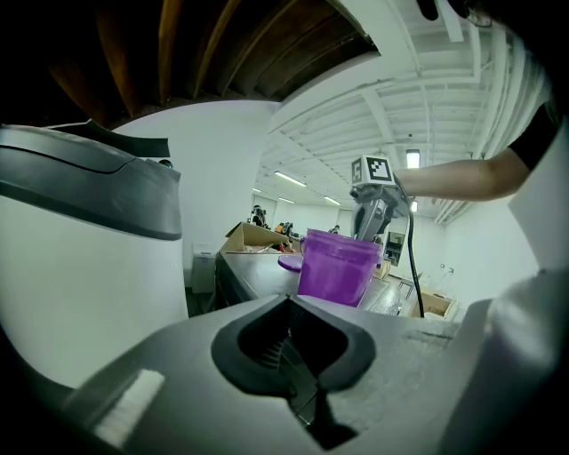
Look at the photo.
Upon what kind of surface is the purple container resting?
On a grey tabletop.
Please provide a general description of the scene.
The photograph shows an indoor workspace with white walls and a white ceiling fitted with pipes and lights, while dark wooden beams appear at the upper left. A person's arm extends from the right, holding a gripper device with a black-and-white marker above a purple container. Cardboard boxes are visible nearby, and a large white object with a dark grey top stands at the left.
If you measured from the camera, would pixel (173, 151) or pixel (297, 280) be closer? Answer in a sentence.
From the camera's viewpoint, the closer of pixel (173, 151) and pixel (297, 280) is pixel (297, 280).
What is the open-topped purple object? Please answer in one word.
Bucket.
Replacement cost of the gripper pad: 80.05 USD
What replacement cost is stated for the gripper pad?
80.05 USD
